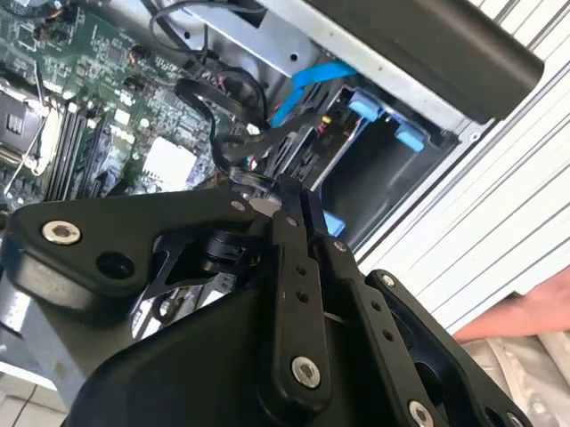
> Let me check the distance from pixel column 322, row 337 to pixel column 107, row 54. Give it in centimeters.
34.5 centimeters
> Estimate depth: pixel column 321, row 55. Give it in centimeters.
22.9 centimeters
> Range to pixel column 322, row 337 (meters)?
0.075 meters
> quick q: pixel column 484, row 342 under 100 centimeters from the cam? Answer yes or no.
yes
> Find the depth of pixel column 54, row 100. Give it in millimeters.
346 millimeters
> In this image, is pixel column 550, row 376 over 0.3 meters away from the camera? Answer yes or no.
yes
